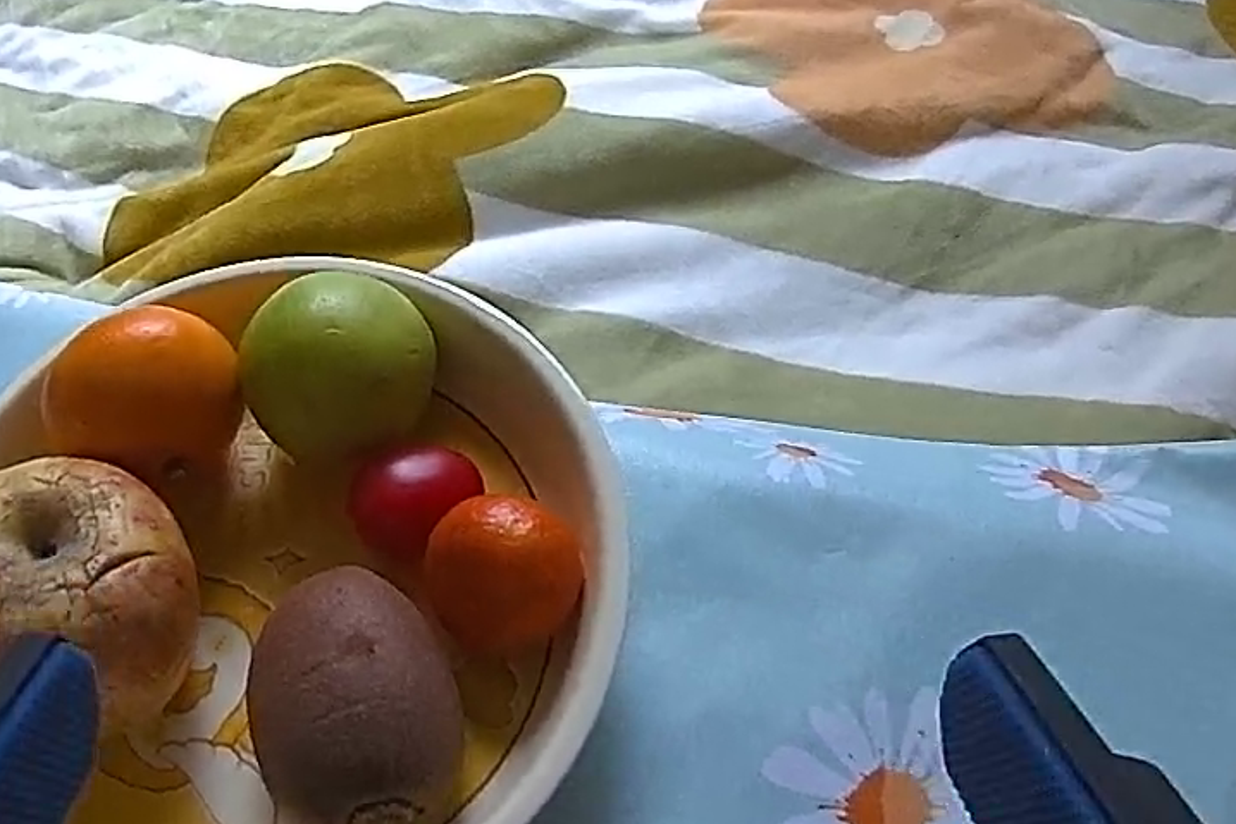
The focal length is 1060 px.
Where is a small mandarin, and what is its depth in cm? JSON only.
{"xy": [505, 571], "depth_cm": 23.8}
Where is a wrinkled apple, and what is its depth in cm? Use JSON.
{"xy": [59, 571], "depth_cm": 21.9}
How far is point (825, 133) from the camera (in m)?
0.606
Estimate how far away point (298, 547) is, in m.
0.285
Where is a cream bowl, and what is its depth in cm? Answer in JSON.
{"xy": [598, 609], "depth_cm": 23.4}
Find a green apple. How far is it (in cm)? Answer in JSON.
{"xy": [338, 355], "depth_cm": 26.8}
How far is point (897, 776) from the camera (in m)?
0.231
